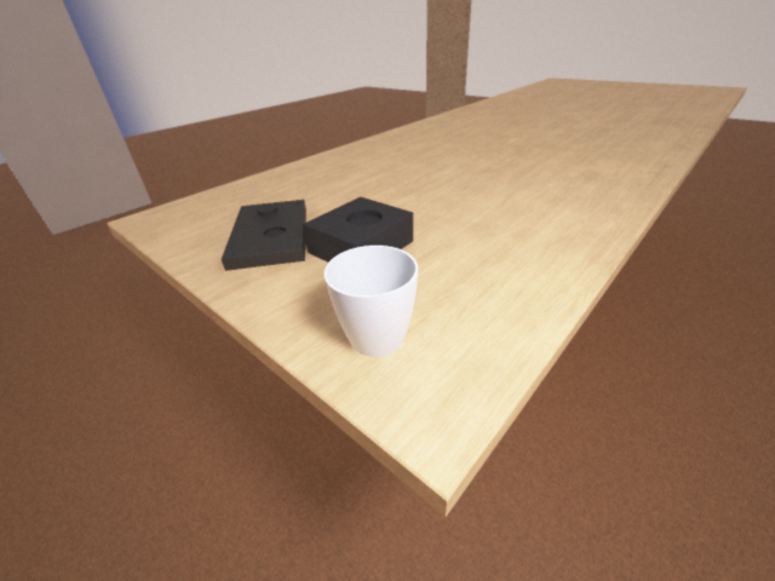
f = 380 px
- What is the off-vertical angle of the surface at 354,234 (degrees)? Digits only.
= 90
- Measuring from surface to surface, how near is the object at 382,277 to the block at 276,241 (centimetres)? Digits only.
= 16.2
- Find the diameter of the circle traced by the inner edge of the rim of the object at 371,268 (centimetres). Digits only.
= 8.5
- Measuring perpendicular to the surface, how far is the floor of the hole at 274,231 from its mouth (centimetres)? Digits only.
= 0.5
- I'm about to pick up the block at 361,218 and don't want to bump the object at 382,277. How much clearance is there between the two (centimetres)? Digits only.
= 8.2
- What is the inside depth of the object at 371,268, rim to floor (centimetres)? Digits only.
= 8.7
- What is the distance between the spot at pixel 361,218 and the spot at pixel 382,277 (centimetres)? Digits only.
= 18.4
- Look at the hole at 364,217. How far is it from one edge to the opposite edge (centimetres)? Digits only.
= 5.2
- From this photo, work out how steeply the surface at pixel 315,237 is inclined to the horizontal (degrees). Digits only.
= 90
